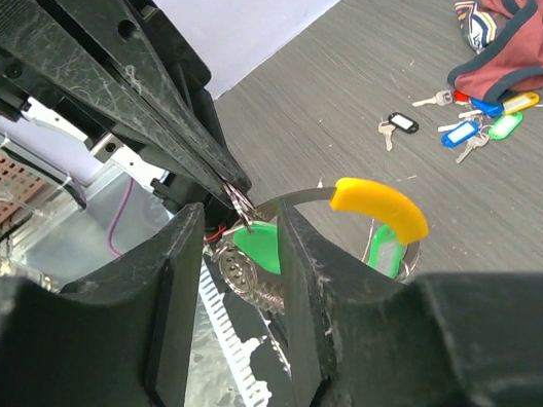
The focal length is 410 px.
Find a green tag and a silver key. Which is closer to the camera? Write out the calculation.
Green tag: at (505, 124), depth ≈ 50.2 cm
Silver key: at (443, 98), depth ≈ 56.6 cm
Depths: 50.2 < 56.6
Answer: green tag
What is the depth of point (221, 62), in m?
0.84
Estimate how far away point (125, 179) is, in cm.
82.6
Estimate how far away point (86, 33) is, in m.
0.16
